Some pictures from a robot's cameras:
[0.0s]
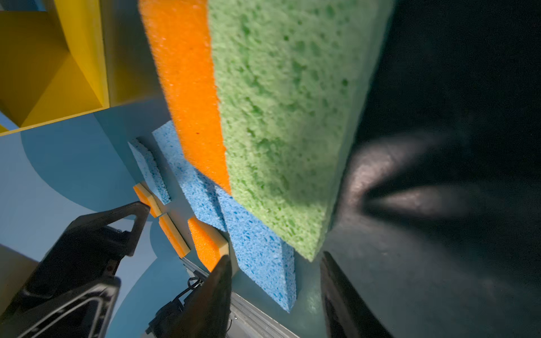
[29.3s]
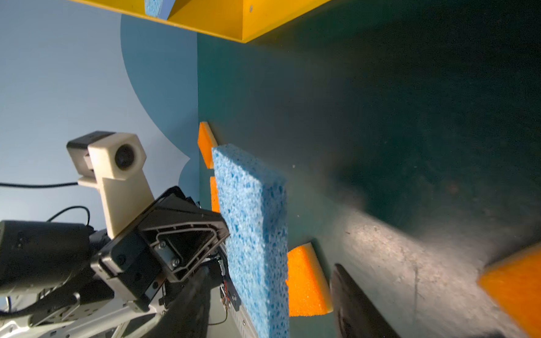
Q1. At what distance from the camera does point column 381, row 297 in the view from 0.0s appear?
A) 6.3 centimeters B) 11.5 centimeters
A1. B)

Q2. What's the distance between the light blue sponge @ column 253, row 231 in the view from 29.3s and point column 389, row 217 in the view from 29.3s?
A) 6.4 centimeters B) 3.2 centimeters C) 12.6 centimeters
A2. C)

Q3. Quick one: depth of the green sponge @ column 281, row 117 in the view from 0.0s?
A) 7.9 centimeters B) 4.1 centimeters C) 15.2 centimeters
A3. A)

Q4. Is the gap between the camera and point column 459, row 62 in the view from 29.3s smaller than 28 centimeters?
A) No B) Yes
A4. B)

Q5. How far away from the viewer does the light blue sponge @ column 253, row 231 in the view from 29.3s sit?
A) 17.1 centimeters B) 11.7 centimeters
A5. B)

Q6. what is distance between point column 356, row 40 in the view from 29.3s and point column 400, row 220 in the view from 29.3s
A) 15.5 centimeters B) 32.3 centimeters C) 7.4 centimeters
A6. A)

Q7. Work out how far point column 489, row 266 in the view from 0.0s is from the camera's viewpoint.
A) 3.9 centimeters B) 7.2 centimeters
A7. B)

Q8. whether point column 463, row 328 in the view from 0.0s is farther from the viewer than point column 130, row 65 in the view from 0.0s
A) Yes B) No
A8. B)

